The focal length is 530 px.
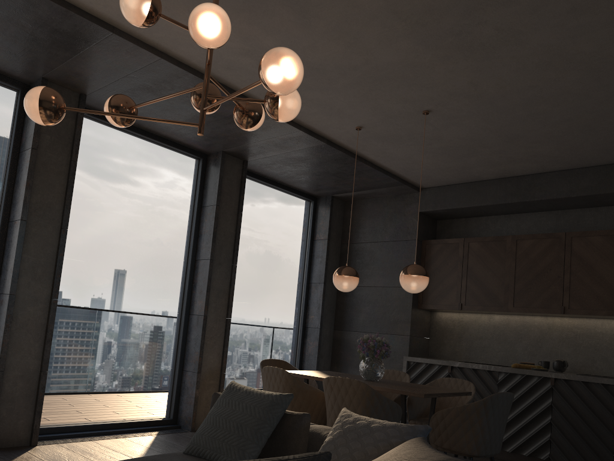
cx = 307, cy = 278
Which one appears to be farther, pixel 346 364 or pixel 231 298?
pixel 346 364

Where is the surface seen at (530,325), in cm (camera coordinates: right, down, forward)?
(255, 53, 602)

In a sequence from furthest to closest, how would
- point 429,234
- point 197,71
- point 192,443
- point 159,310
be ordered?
point 429,234, point 159,310, point 197,71, point 192,443

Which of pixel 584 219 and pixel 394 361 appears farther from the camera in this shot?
pixel 394 361

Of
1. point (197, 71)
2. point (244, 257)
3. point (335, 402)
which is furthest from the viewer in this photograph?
point (244, 257)

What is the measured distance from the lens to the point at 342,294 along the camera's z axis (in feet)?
23.8

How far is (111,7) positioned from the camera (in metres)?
3.38

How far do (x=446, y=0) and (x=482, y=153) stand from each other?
8.18 ft

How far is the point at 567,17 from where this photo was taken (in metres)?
3.07

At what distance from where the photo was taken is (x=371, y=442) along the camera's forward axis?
7.98 ft

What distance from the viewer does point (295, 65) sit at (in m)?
2.16

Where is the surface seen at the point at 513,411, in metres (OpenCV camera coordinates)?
(2.13, 1.37, 5.47)

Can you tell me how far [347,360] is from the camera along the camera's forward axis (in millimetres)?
7045

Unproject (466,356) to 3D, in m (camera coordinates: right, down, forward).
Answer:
(1.95, 0.94, 6.47)

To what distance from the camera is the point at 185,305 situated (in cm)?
573

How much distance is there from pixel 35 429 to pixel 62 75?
114 inches

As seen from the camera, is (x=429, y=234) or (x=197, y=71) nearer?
(x=197, y=71)

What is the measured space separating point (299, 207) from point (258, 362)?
84.0 inches

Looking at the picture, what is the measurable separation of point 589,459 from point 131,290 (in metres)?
4.68

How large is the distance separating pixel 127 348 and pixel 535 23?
4.38 meters

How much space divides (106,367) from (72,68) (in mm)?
2673

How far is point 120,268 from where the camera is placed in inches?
205

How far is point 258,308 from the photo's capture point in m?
6.59
